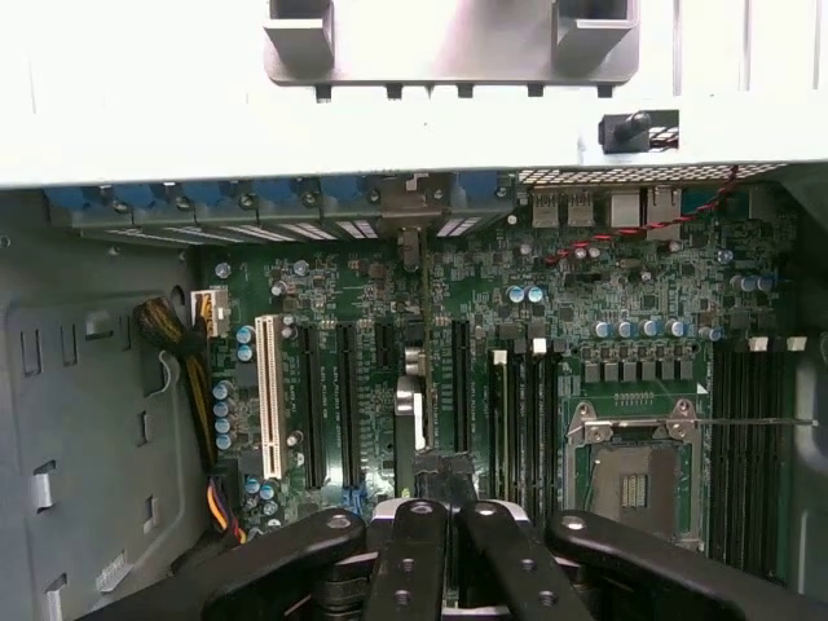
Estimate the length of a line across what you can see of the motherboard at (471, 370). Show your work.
True span ~ 30.6 cm
Opposite edges: (212, 370), (771, 370)
Apparent span = 771 - 212 = 559 px
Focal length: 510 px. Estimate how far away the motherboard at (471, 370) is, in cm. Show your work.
Distance from the camera = focal length * true span / apparent span = 510 * 30.6 / 559 = 27.9 cm
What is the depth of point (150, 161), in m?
0.120
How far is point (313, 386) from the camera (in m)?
0.274
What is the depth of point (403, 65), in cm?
28.0
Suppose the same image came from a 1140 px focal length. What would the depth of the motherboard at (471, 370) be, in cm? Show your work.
Distance from the camera = focal length * true span / apparent span = 1140 * 30.6 / 559 = 62.4 cm
